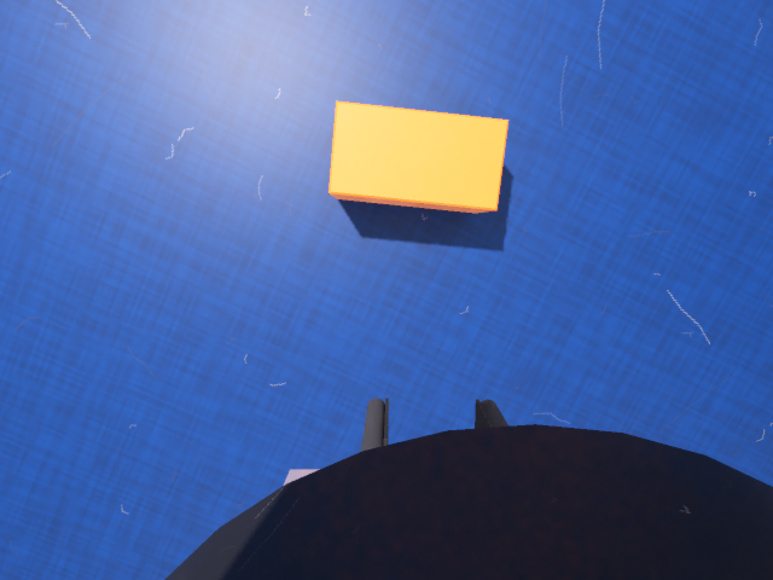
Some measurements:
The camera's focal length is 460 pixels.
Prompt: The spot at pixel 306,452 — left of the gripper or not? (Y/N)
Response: Y

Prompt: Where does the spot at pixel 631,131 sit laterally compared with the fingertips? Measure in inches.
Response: 4.7 in to the right, roughly.

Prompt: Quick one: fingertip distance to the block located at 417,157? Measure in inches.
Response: It's 5.0 in.

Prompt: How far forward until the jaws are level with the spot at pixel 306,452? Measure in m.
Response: The spot at pixel 306,452: 0.146 m.

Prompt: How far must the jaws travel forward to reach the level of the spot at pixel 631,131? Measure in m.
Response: Roughly 0.150 m.

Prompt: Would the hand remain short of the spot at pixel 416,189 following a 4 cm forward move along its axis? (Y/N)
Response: Y

